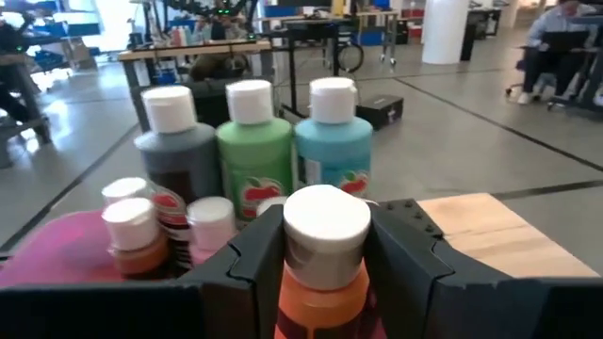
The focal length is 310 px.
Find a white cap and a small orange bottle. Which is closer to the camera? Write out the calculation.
White cap: pixel (168, 102), depth ~ 17.8 cm
Small orange bottle: pixel (327, 216), depth ~ 9.0 cm
Depths: 9.0 < 17.8
Answer: small orange bottle
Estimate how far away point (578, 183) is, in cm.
188.9
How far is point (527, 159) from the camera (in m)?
2.207
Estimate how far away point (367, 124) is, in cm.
19.0
